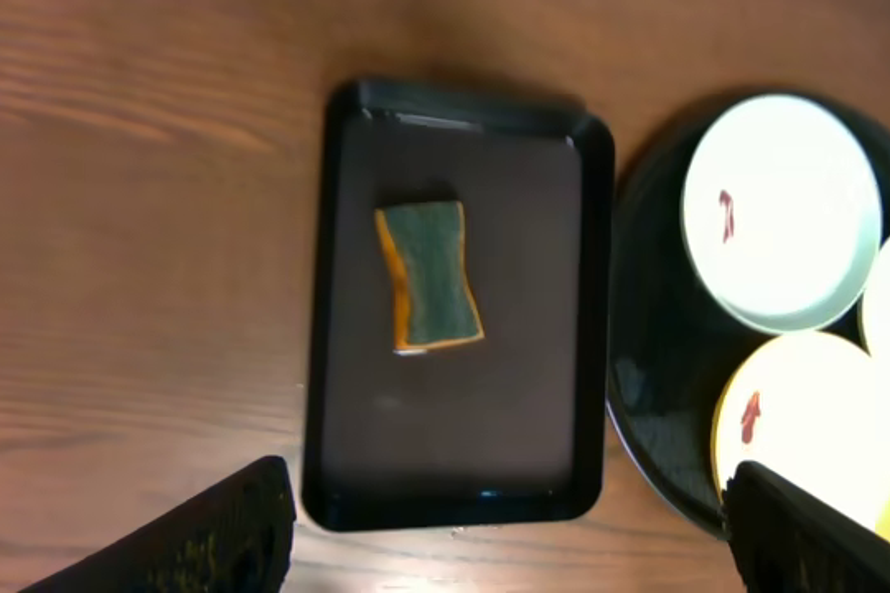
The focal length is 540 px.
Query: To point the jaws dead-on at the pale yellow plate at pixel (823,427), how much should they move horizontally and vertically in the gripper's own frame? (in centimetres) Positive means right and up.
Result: [25.0, -20.8]
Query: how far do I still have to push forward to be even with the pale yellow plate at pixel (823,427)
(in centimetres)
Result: 26.6
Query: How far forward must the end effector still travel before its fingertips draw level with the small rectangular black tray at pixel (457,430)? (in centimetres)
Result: 21.7
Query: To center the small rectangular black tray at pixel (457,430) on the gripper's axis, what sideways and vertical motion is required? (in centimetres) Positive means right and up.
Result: [-3.6, -17.0]
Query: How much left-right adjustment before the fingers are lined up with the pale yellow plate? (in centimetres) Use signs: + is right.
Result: 25.0
